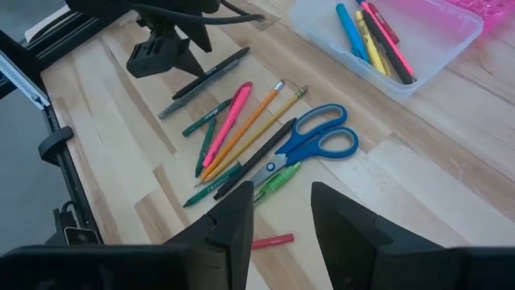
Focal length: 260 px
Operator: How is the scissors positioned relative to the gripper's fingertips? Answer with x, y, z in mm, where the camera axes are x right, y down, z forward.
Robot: 42, -16, 209
